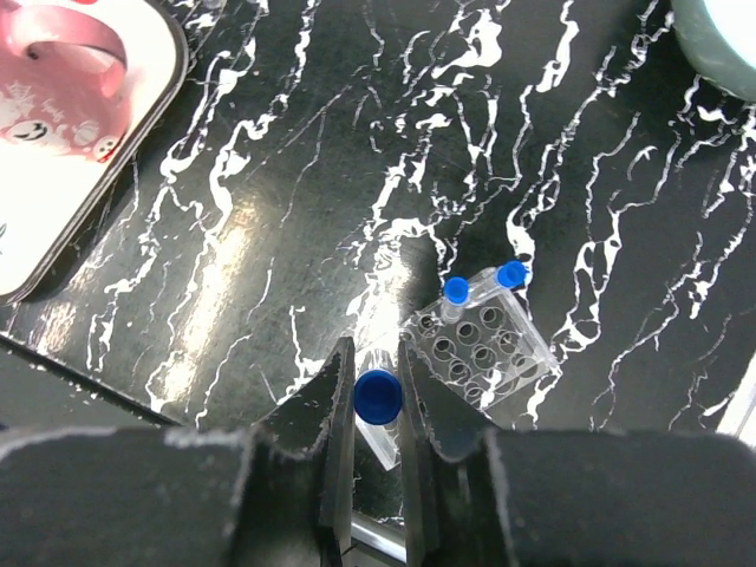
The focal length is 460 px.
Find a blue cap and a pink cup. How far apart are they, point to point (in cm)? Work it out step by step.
Blue cap: at (379, 389), depth ≈ 12.4 cm
Pink cup: at (64, 106), depth ≈ 28.3 cm
Offset across the image ≈ 24.1 cm
Depth offset = 28.3 − 12.4 = 15.9 cm
Total distance = √(offset across the image² + depth offset²) = √(24.1² + 15.9²) = 28.9 cm
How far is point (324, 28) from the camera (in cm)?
33.4
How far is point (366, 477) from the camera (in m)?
0.344
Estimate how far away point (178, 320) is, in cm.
35.4
